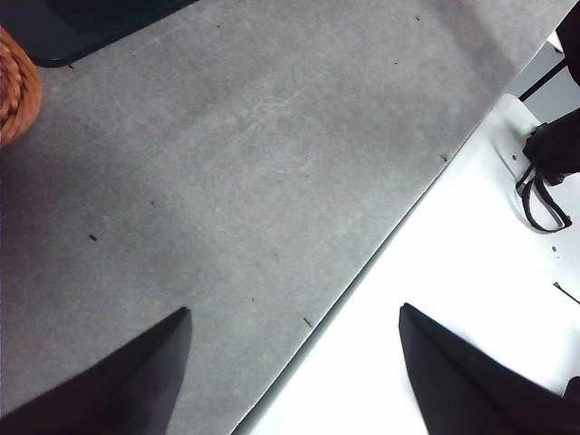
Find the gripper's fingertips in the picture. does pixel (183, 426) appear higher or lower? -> lower
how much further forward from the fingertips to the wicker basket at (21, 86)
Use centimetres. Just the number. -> 11.7
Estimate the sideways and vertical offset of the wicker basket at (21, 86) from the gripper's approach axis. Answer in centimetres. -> left by 14.2, then up by 6.0
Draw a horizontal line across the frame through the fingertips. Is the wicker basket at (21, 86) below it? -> no
